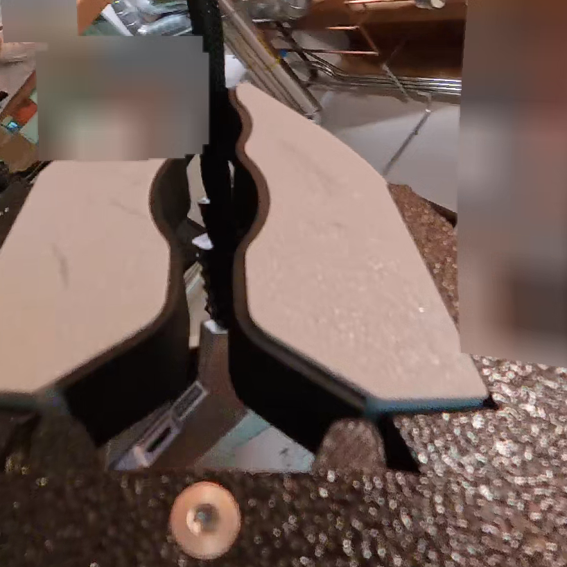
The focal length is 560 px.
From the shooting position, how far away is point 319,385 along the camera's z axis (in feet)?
0.235

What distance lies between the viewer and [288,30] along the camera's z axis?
13.561ft

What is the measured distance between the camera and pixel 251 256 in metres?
0.082

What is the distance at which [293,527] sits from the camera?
0.056m

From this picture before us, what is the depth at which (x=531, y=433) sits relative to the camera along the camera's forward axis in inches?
2.74

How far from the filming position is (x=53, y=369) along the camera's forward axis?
0.220 ft

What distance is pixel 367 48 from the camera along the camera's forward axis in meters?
4.156
